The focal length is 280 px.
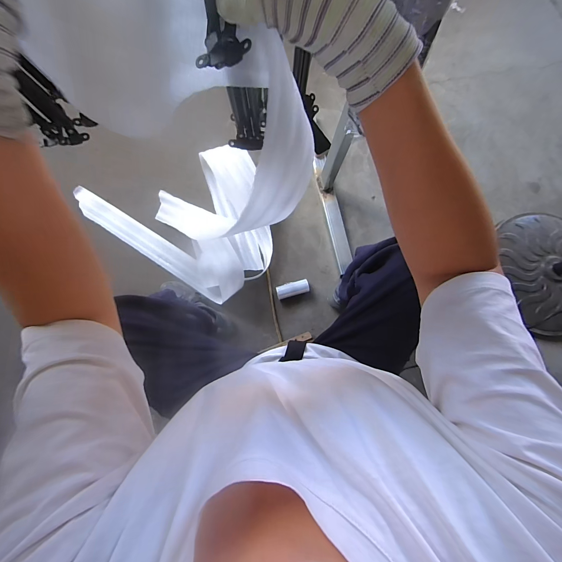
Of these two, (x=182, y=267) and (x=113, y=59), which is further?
(x=182, y=267)

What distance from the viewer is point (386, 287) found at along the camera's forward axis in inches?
19.28

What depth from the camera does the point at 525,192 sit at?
101.3cm

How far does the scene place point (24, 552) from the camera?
146 millimetres

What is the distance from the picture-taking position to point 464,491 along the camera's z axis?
0.525ft

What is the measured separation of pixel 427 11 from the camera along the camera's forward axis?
0.688ft

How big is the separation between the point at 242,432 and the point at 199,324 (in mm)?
510

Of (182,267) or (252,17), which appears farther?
(182,267)

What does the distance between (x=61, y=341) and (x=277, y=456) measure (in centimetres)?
19.2

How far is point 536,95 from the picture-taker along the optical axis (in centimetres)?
112.6

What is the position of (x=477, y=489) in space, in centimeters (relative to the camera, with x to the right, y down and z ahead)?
(11.2, 11.9, 15.8)

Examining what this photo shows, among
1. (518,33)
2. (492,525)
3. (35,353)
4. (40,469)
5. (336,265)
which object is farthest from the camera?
(518,33)

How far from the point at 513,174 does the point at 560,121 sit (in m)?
0.298

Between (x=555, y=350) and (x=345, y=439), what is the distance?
1116 millimetres

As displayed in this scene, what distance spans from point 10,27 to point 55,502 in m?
0.273

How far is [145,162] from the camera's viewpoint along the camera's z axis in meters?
0.956

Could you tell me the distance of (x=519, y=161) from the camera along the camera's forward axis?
40.72 inches

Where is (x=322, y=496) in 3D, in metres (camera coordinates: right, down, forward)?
(0.025, 0.127, 0.164)

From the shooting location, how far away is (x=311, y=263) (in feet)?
3.082

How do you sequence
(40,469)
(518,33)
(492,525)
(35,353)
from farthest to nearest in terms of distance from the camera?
(518,33) → (35,353) → (40,469) → (492,525)

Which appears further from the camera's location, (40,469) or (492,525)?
(40,469)

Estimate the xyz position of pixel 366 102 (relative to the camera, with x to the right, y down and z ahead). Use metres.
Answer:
(0.055, -0.115, 0.179)

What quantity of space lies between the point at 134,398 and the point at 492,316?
30.3 centimetres
